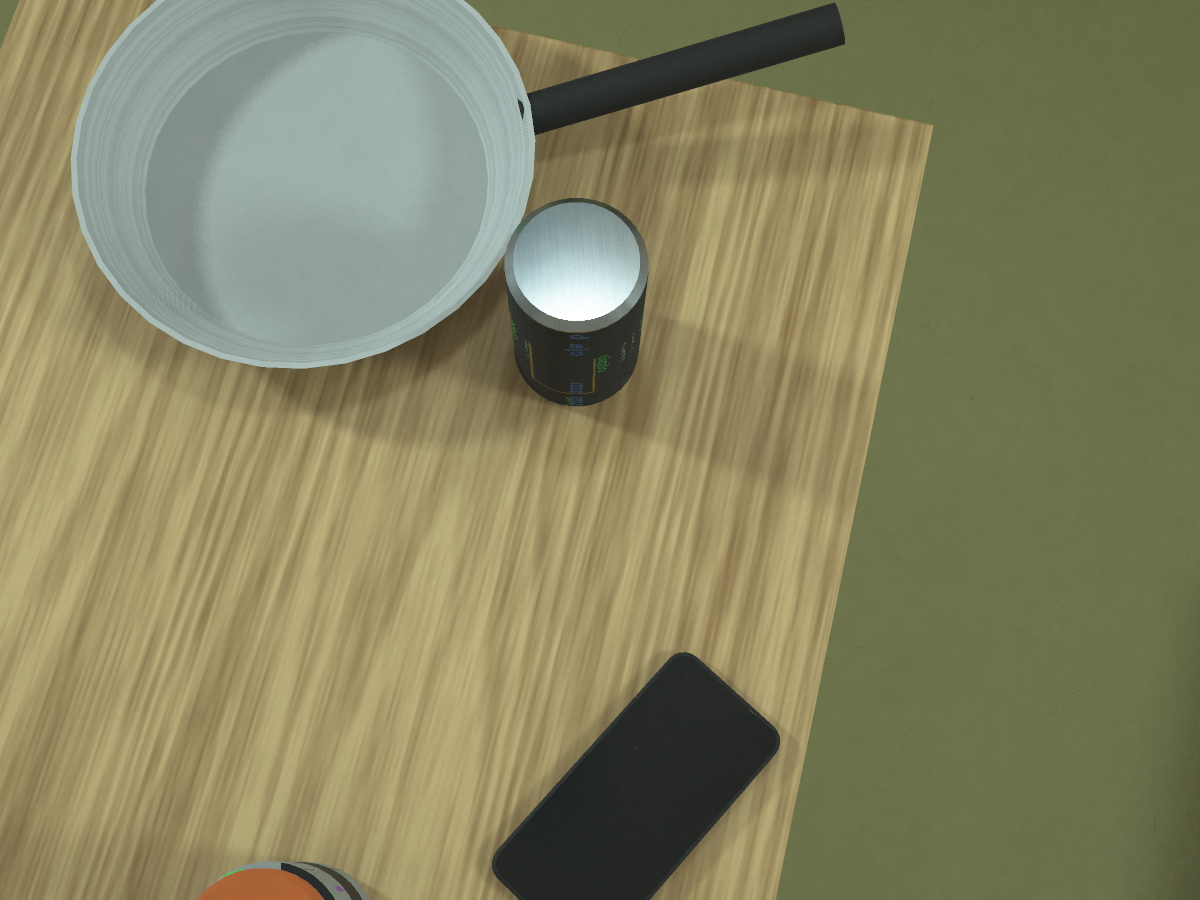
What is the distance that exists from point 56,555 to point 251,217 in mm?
206

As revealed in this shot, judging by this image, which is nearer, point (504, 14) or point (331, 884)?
point (331, 884)

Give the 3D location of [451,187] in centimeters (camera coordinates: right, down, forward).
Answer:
(-8.1, -14.3, 82.1)

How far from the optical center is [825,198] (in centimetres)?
82.7

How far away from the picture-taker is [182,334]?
75.5cm

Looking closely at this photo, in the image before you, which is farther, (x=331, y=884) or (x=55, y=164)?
(x=55, y=164)

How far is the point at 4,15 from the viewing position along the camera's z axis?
1910 mm

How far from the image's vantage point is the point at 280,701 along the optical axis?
2.460 ft

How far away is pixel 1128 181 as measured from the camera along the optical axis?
187.2cm

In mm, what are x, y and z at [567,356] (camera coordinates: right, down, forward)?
(-15, -44, 712)

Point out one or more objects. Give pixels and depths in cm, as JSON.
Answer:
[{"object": "can", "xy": [576, 299], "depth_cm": 67.9}]

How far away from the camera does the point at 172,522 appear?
2.537ft

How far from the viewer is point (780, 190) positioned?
2.717 feet

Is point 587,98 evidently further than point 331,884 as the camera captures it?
Yes

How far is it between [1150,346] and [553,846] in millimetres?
1325

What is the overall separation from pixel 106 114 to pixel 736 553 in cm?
40.4

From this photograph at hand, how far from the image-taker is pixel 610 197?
82.5 centimetres
